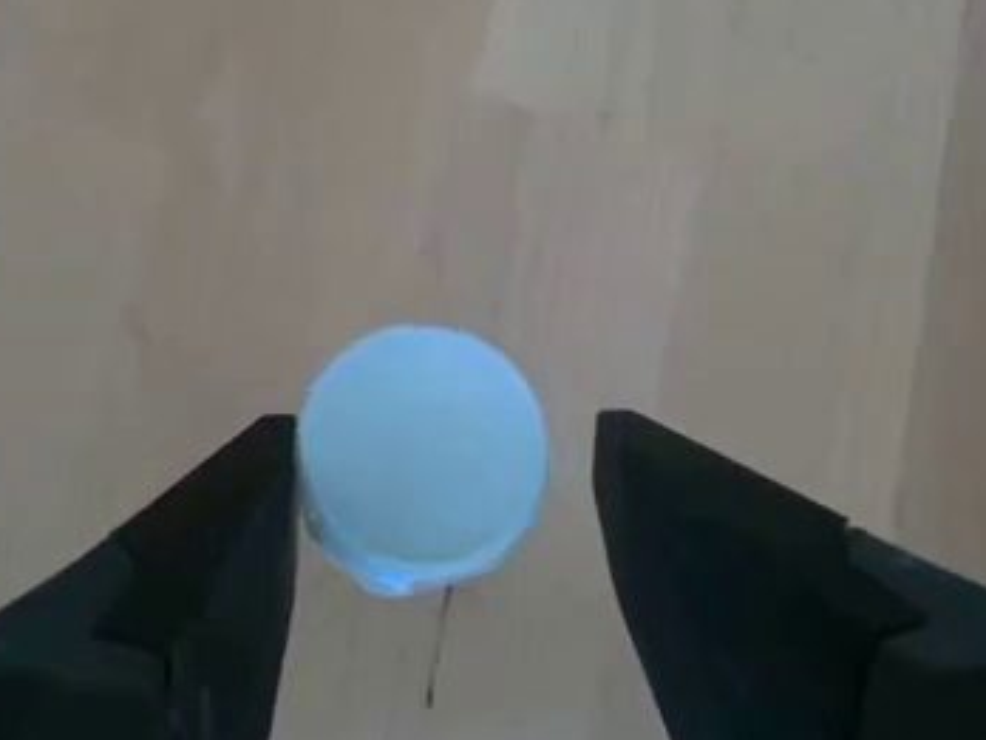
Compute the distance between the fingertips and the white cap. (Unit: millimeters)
17
